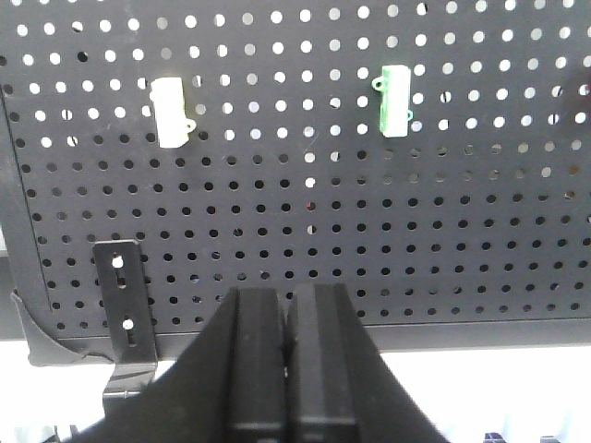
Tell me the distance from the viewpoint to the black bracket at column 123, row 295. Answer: 30.5 centimetres
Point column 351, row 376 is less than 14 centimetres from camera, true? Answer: Yep
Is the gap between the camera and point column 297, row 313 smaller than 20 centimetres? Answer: Yep
